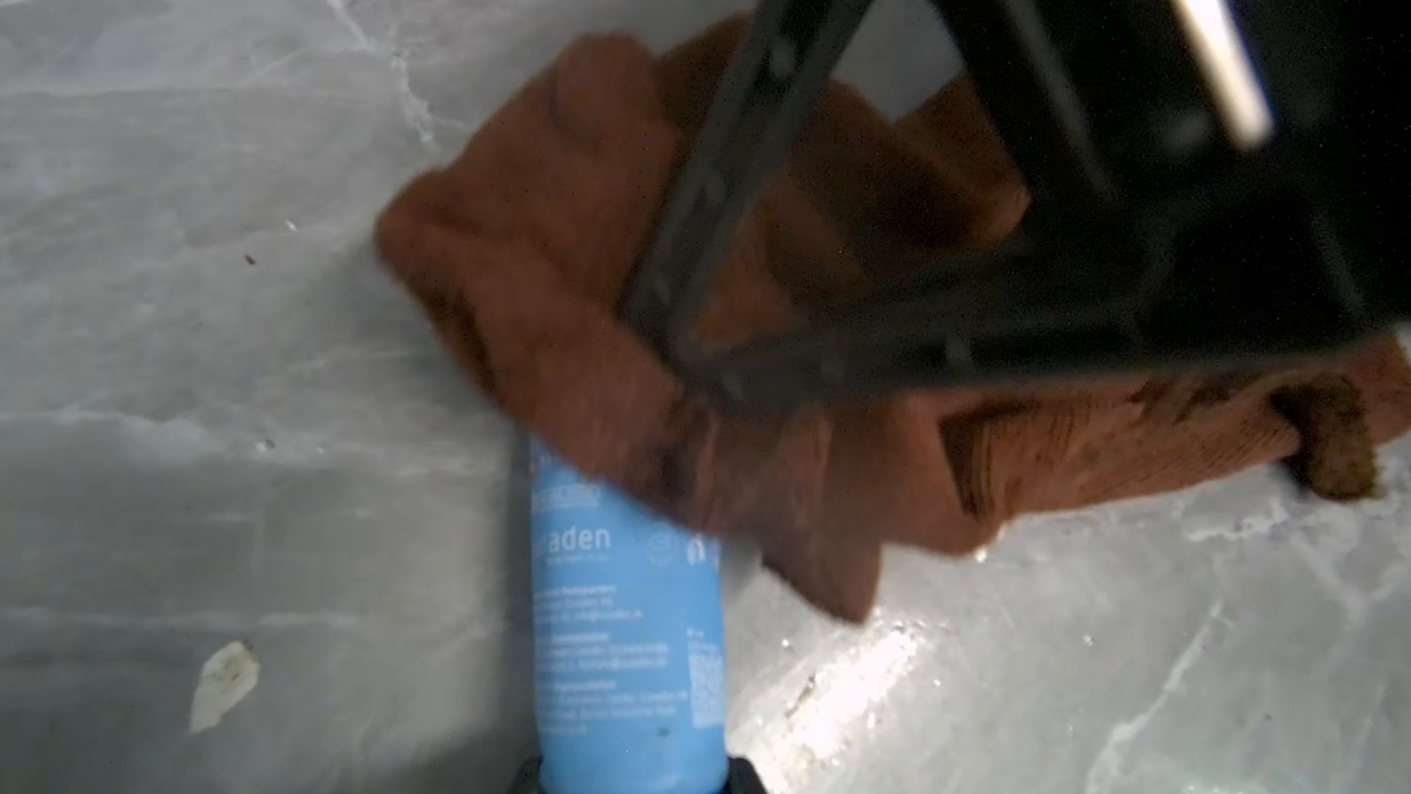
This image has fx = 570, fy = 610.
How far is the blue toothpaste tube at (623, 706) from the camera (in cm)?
8.8
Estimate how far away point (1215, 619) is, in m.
0.129
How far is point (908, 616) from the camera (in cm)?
11.6
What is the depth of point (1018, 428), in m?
0.110
